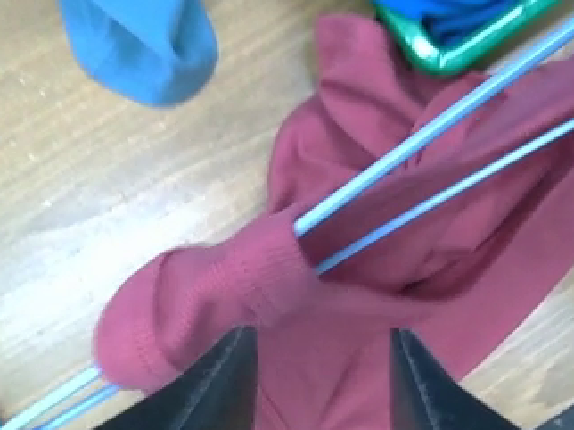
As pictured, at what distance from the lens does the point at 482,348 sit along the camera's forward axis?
385 millimetres

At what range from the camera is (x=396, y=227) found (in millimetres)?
354

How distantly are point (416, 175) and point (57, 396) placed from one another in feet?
0.769

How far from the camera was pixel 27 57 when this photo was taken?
0.410m

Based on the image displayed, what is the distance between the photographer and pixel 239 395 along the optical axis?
127 mm

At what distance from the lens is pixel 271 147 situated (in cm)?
40.8

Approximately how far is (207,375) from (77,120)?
323 millimetres

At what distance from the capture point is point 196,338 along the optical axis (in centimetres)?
22.6

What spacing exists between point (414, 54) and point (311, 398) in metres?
0.182

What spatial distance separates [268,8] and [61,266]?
0.189m

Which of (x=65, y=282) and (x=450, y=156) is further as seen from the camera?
(x=65, y=282)

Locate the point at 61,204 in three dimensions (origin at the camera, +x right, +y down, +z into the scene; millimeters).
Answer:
(-126, -5, 406)

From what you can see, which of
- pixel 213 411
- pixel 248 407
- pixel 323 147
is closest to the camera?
pixel 213 411

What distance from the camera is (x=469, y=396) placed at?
0.099m

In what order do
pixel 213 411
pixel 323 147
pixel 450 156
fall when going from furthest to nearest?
pixel 323 147, pixel 450 156, pixel 213 411

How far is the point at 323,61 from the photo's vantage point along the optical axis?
372 millimetres

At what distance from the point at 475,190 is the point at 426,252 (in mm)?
42

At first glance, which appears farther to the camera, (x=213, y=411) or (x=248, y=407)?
(x=248, y=407)

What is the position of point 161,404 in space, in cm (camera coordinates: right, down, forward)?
(-1.8, 2.7, 10.0)

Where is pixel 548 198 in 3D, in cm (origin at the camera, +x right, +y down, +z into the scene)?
(14.0, -0.9, 36.3)

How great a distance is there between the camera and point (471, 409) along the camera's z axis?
93 millimetres

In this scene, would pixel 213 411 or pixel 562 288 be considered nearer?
pixel 213 411

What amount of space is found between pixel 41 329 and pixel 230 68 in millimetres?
182
